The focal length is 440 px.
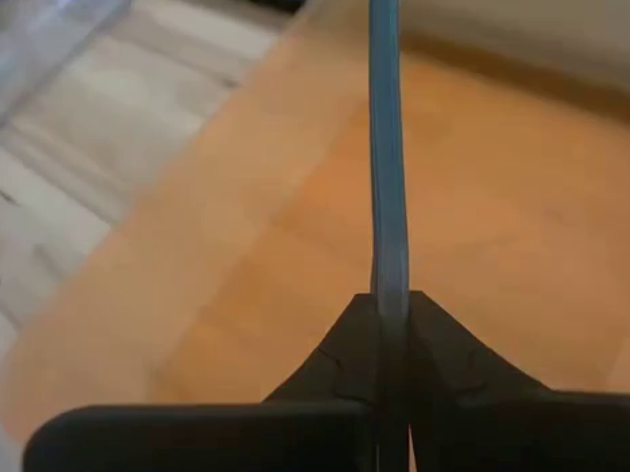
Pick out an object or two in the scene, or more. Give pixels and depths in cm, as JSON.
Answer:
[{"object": "thin brush", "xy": [383, 154], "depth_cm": 11.5}]

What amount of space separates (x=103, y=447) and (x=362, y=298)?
2.77 inches

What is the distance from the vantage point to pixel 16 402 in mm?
221

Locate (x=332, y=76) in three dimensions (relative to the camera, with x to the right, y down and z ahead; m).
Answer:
(0.011, -0.096, 0.263)

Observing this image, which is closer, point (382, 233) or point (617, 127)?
point (382, 233)

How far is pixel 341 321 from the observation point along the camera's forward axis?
0.283ft

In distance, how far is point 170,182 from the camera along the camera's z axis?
10.22 inches

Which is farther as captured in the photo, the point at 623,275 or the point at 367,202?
the point at 367,202

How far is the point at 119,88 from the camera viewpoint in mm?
309

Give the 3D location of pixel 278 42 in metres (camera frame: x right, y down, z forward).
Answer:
(-0.023, -0.127, 0.289)

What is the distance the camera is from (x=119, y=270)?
0.24m

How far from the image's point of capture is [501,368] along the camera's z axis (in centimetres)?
6.6

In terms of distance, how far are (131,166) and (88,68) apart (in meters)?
0.11

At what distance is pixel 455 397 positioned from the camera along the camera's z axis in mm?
59

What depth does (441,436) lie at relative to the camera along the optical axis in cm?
6.5

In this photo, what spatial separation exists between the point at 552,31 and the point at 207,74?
20.6 centimetres

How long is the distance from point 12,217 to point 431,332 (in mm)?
288

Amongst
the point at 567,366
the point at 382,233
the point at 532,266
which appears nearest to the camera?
the point at 382,233
